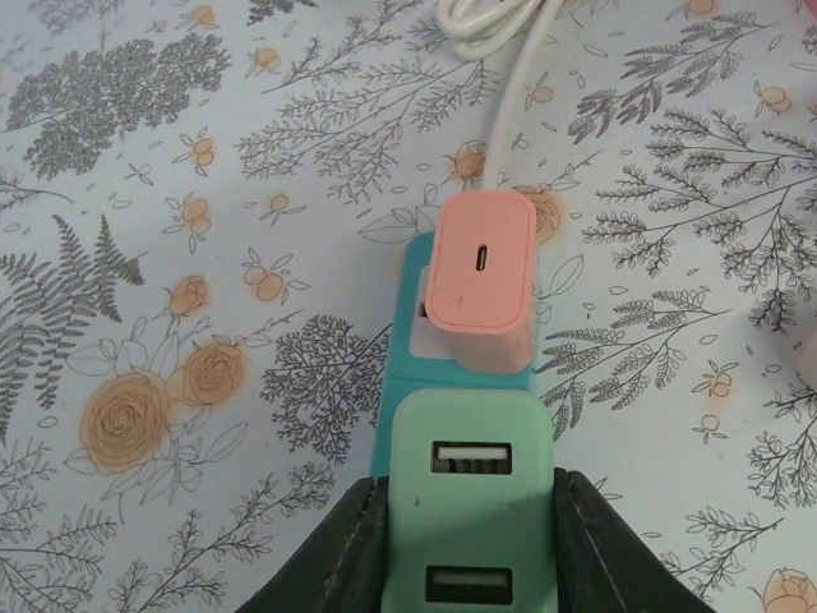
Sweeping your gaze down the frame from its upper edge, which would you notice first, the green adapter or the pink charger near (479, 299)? The pink charger.
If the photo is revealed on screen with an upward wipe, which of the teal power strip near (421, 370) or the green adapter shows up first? The green adapter.
